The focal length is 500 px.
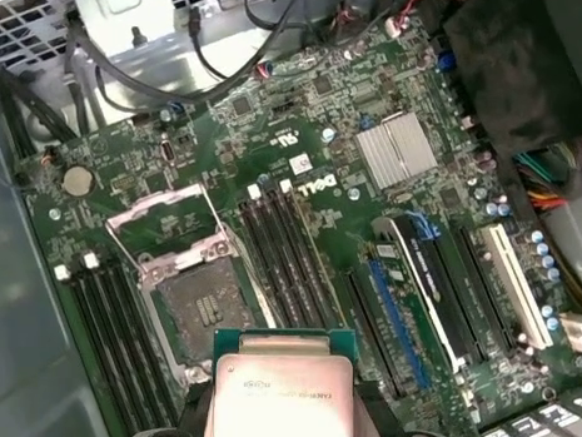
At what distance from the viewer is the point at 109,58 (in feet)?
0.84

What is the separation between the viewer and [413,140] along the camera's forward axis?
34.1 cm

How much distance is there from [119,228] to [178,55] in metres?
0.13

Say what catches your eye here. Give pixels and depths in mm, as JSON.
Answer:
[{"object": "open cpu socket", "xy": [192, 293], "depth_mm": 331}, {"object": "green motherboard", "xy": [321, 137], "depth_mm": 342}]

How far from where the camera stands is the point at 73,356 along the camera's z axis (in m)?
0.32

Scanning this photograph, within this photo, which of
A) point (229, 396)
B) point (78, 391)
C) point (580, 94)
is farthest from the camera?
point (78, 391)

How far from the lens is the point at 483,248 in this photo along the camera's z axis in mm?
351

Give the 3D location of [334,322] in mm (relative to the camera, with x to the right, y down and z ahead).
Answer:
(29, 69, 338)

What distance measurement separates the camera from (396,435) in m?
0.12

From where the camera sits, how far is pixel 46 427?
26.0 cm

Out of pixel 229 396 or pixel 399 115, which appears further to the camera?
pixel 399 115

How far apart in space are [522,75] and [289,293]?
0.19 m

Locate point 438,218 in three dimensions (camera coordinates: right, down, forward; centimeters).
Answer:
(10.1, 0.0, 35.0)

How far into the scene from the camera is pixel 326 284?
333 mm

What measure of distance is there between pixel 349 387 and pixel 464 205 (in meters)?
0.23

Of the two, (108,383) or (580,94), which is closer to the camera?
(580,94)

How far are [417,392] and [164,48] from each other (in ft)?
0.98

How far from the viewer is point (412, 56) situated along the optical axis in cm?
35.2
